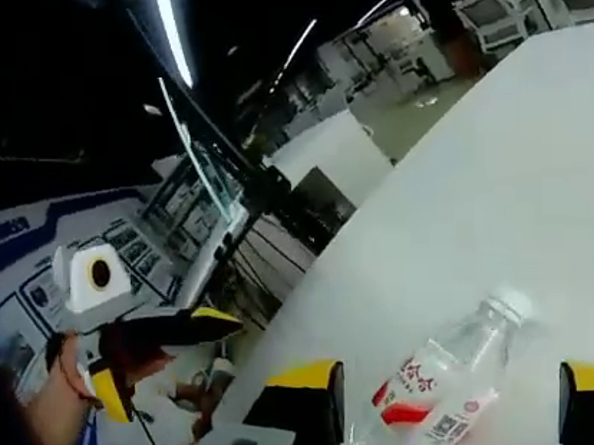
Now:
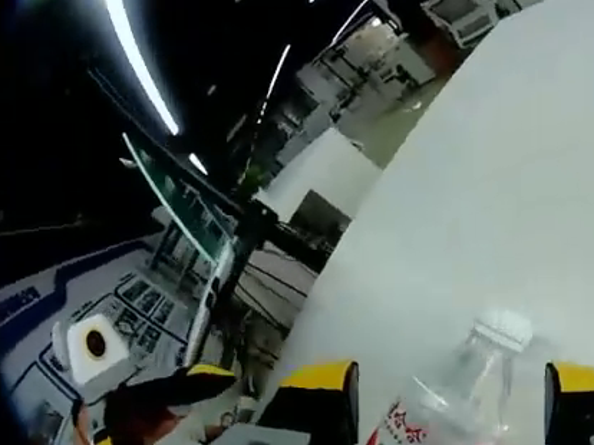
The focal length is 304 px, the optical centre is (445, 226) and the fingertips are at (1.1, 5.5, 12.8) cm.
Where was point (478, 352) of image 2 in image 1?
[485, 323]
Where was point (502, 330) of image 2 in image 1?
[509, 305]
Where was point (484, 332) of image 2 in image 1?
[493, 305]
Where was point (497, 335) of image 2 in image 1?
[504, 308]
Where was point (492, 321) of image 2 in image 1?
[502, 298]
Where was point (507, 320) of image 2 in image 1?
[513, 299]
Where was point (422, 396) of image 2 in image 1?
[435, 353]
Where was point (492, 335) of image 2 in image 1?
[501, 308]
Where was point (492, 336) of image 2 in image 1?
[500, 309]
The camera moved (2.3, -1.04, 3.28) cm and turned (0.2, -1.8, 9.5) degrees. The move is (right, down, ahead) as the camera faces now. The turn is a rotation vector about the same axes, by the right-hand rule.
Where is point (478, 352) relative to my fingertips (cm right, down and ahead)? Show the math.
In image 1: (485, 323)
Lens distortion: too large to triangulate
Depth by eye ≈ 14.2 cm
Right of the camera ≈ 1.6 cm
Down from the camera ≈ 6.3 cm
Offset = (right, down, depth) - fingertips = (1.6, 6.3, 14.2) - (1.1, 5.5, 12.8) = (0.5, 0.8, 1.4) cm
Would the fingertips close on that exact spot? maybe
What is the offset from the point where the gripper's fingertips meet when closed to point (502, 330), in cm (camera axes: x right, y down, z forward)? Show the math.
In image 1: (509, 305)
Lens distortion: too large to triangulate
Depth by eye ≈ 14.3 cm
Right of the camera ≈ 2.8 cm
Down from the camera ≈ 5.2 cm
Offset = (right, down, depth) - fingertips = (2.8, 5.2, 14.3) - (1.1, 5.5, 12.8) = (1.7, -0.3, 1.5) cm
Would the fingertips close on that exact spot? no
